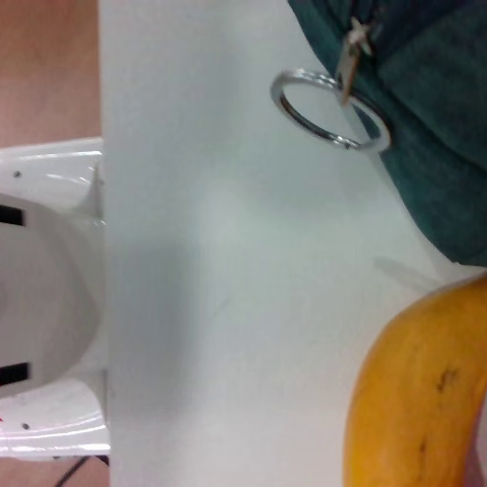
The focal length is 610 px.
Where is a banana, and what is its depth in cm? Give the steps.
Position in the image: (425, 375)
Endpoints: (376, 340), (484, 397)
Span in pixels = √((484 - 376)² + (397 - 340)²) = 122 px
Actual span ≈ 3.8 cm
Distance from the camera = focal length · actual span / span in pixels = 610 · 3.8 / 122 = 19.0 cm
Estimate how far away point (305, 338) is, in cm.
22.2
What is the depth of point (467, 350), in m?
0.188
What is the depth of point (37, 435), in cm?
73.0
